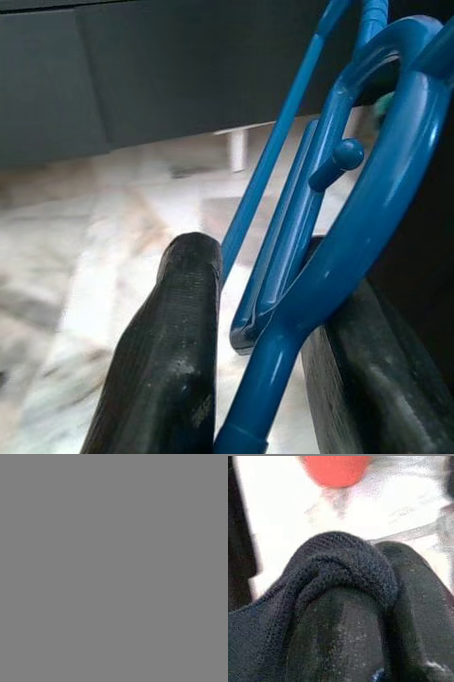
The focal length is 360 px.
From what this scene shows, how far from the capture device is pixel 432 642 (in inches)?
2.43

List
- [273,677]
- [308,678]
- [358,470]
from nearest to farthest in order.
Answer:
1. [308,678]
2. [273,677]
3. [358,470]

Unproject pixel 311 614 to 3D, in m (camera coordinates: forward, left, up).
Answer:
(0.067, 0.005, -0.008)

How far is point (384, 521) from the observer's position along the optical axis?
971 mm

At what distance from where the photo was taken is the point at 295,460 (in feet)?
3.447

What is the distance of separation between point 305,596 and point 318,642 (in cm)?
1.4

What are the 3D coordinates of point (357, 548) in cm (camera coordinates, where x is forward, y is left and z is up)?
(7.4, -0.3, 0.4)

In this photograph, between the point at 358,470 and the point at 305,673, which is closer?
the point at 305,673

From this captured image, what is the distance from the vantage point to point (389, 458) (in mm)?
1103

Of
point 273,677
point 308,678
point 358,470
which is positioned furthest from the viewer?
point 358,470

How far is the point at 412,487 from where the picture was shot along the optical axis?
1.050 m

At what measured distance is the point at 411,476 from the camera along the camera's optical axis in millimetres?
1075

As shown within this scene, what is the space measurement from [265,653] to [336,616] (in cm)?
3.0

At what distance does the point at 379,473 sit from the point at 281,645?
1.038 m

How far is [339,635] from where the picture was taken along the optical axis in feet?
0.196

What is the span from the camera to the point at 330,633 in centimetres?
6.0

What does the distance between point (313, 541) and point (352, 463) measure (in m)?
0.878

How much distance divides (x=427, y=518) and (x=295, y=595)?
3.156ft

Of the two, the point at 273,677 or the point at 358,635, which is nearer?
the point at 358,635

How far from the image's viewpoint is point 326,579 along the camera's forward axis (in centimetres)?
7.1

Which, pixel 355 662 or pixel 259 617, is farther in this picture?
pixel 259 617

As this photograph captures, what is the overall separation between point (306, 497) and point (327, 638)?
37.47 inches

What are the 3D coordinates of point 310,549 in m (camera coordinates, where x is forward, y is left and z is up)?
(0.084, 0.007, 0.005)
